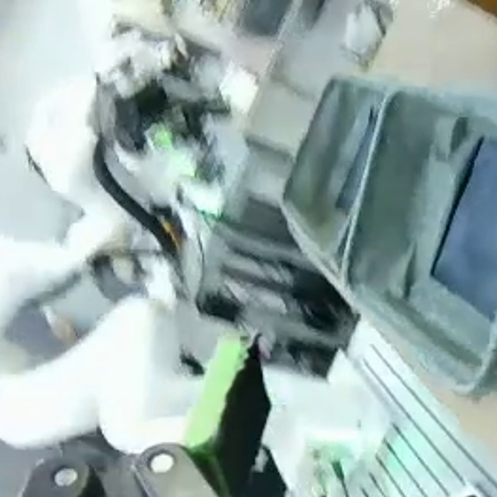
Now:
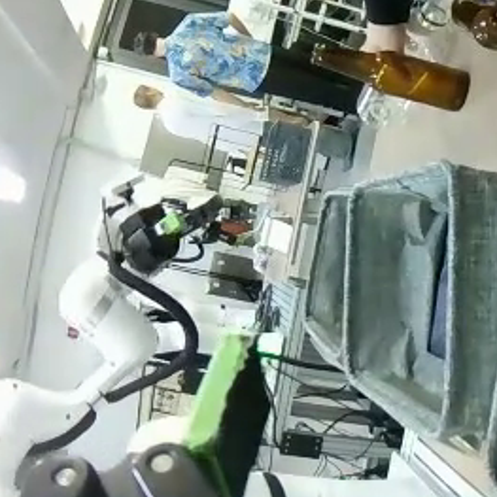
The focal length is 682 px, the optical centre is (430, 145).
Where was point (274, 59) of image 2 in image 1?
out of view
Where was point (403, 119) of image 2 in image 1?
[435, 13]
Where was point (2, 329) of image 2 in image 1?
out of view
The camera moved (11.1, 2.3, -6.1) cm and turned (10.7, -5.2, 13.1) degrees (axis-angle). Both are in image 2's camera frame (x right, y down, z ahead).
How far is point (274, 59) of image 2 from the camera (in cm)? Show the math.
In image 1: out of view, so can't triangulate
Depth by eye ~ 452.3 cm
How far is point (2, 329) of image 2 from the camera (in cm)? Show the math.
In image 1: out of view, so can't triangulate
Depth by eye ~ 434.1 cm
